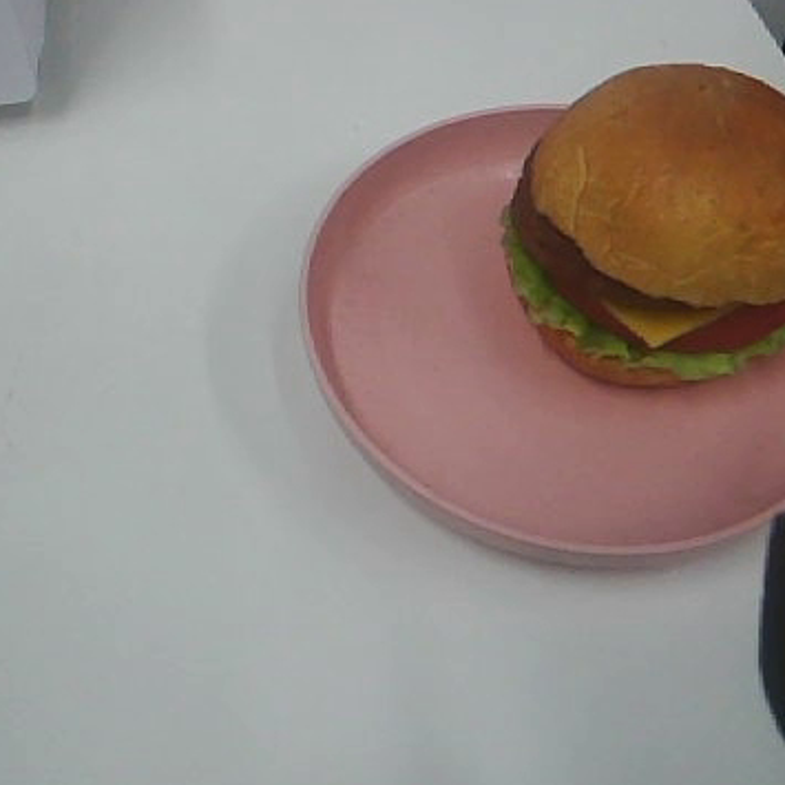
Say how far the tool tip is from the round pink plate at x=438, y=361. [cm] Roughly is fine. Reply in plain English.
Straight-line range from the fingertips to the round pink plate at x=438, y=361: 30cm.
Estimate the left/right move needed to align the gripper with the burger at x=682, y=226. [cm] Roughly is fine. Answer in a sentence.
The left-right offset of the burger at x=682, y=226 with respect to the end effector is 12cm to the right.
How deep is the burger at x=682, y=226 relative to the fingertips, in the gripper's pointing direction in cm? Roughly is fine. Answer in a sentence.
Looking down the gripper's axis, the fingertips are behind the burger at x=682, y=226 by 24cm.
